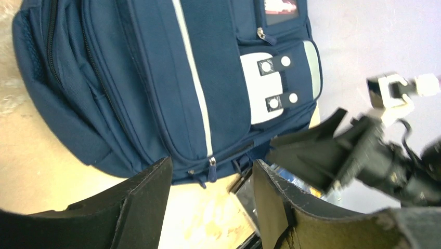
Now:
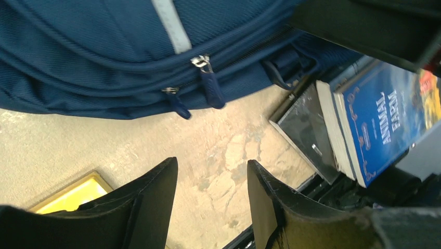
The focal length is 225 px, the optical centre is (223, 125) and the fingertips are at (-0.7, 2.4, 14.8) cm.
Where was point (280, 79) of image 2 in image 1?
[239, 170]
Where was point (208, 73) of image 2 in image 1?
[213, 166]
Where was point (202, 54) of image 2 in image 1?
[214, 157]
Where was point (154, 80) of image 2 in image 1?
[187, 166]
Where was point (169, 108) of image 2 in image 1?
[192, 181]
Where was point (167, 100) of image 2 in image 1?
[190, 176]
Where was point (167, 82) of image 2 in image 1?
[192, 168]
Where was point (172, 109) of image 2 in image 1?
[194, 181]
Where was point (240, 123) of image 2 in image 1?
[214, 193]
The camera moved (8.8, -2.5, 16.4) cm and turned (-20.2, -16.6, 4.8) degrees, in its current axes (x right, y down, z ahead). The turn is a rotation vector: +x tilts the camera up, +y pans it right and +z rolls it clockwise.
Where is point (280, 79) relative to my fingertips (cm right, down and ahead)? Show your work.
Match in image 1: (239, 170)
Lens distortion: small
Without the rotation = (239, 170) rotated by (20.2, 16.6, -4.8) degrees = (309, 85)
Disparity in x = 309 - 280 = 29 px
Pixels from centre = 309 - 223 = 86 px
Depth = (focal length * move right - pixels from centre * move ahead) / disparity = (225 * 8.8 - 86 * 16.4) / 29 = (1980 - 1410.4) / 29 = 569.6 / 29 = 19.6 cm
Right of the camera = (x - centre x) * depth / focal length = (280 - 223) * 19.6 / 225 = 5.0 cm
Down from the camera = (y - centre y) * depth / focal length = (79 - 125) * 19.6 / 225 = -4.0 cm
From the fingertips = (right, down, depth) - fingertips = (5.0, -4.0, 19.6) - (-0.7, 2.4, 14.8) = (5.7, -6.4, 4.8) cm
Between the fingers? no
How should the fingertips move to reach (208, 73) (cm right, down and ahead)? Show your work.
Match in image 1: (213, 166)
Lens distortion: small
Without the rotation = (213, 166) rotated by (20.2, 16.6, -4.8) degrees = (280, 83)
Disparity in x = 280 - 208 = 72 px
Pixels from centre = 280 - 223 = 57 px
Depth = (focal length * move right - pixels from centre * move ahead) / disparity = (225 * 8.8 - 57 * 16.4) / 72 = (1980 - 934.8) / 72 = 1045.2 / 72 = 14.5 cm
Right of the camera = (x - centre x) * depth / focal length = (208 - 223) * 14.5 / 225 = -1.0 cm
Down from the camera = (y - centre y) * depth / focal length = (73 - 125) * 14.5 / 225 = -3.4 cm
From the fingertips = (right, down, depth) - fingertips = (-1.0, -3.4, 14.5) - (-0.7, 2.4, 14.8) = (-0.3, -5.8, -0.3) cm
Between the fingers? no
